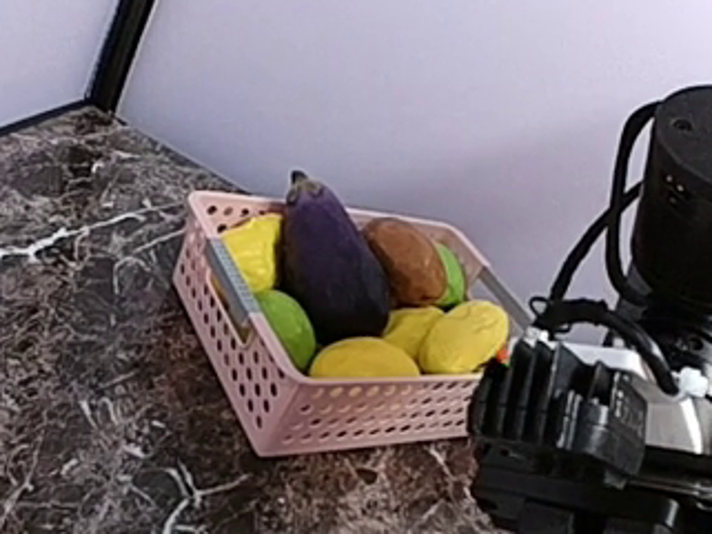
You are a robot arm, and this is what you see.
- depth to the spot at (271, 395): 0.477 meters
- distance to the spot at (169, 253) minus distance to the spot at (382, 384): 0.148 meters
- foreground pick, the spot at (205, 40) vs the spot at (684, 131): the spot at (684, 131)
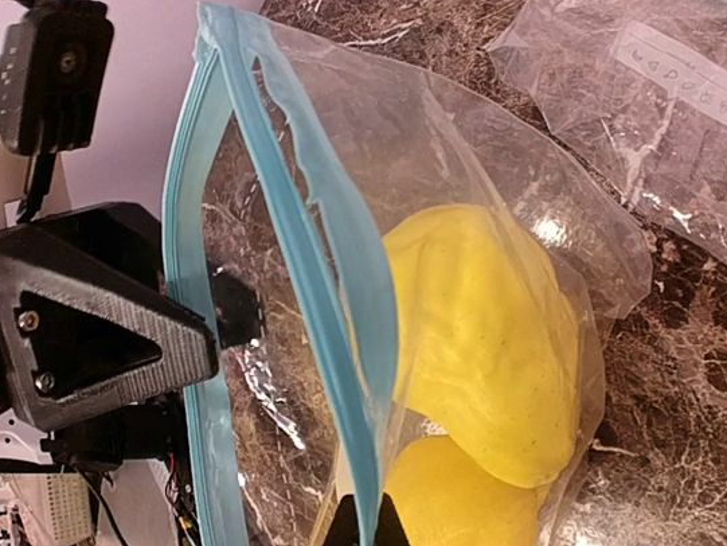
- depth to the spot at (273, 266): 0.381 meters
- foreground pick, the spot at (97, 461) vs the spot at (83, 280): the spot at (83, 280)
